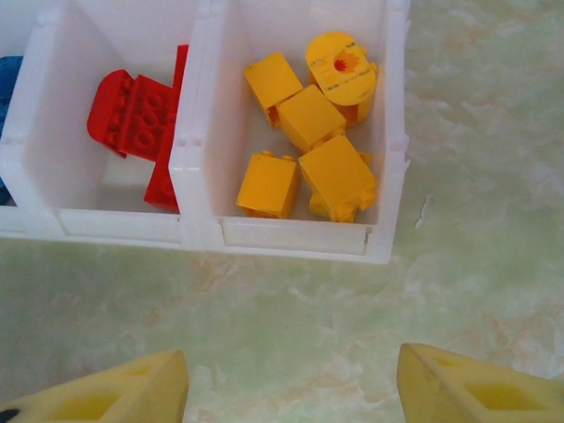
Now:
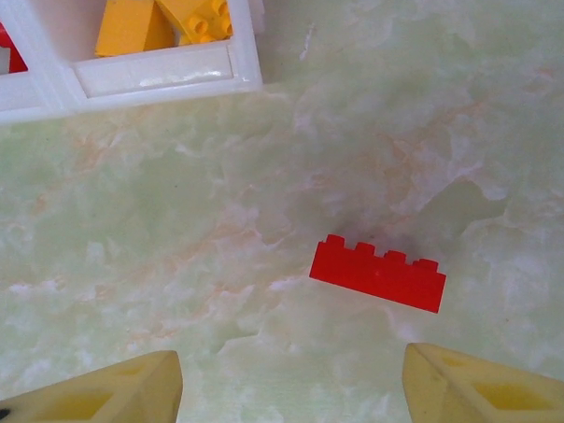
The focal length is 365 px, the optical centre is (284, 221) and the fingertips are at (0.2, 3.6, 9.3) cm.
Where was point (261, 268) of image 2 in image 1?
out of view
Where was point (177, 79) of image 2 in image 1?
[310, 246]
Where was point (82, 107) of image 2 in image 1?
[216, 249]
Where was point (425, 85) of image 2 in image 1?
[533, 276]
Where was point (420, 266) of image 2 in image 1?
out of view
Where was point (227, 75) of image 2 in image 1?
[359, 252]
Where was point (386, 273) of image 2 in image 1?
out of view
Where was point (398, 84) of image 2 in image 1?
[507, 269]
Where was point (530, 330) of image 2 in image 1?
out of view
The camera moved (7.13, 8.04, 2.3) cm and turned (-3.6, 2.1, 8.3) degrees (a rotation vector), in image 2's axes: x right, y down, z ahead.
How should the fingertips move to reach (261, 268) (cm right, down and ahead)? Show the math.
In image 1: out of view, so can't triangulate
Estimated depth ≈ 21.9 cm
Right of the camera = (x − centre x) × depth ÷ focal length = (261 − 284) × 21.9 ÷ 365 = -1.4 cm
Down from the camera = (y − centre y) × depth ÷ focal length = (268 − 221) × 21.9 ÷ 365 = 2.8 cm
From the fingertips = (right, down, depth) − fingertips = (-1.4, 2.8, 21.9) − (0.2, 3.6, 9.3) = (-1.6, -0.8, 12.6) cm
Between the fingers? no
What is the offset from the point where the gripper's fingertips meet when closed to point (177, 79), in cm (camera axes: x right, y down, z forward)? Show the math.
In image 1: (310, 246)
Lens distortion: small
Corrected for the turn = (310, 246) rotated by (3.6, -2.1, -8.3) degrees = (298, 220)
Shift in y = 220 − 79 = 141 px
Pixels from centre = 220 − 221 = -1 px
Depth = (focal length × move down − pixels from centre × move ahead) ÷ shift = (365 × 8.04 − (-1) × 2.3) ÷ 141 = (2934.6 − (-2.3)) ÷ 141 = 2936.9 ÷ 141 = 20.8 cm
Right of the camera = (x − centre x) × depth ÷ focal length = (177 − 284) × 20.8 ÷ 365 = -6.1 cm
Down from the camera = (y − centre y) × depth ÷ focal length = (79 − 221) × 20.8 ÷ 365 = -8.1 cm
From the fingertips = (right, down, depth) − fingertips = (-6.1, -8.1, 20.8) − (0.2, 3.6, 9.3) = (-6.3, -11.7, 11.5) cm
Between the fingers? no
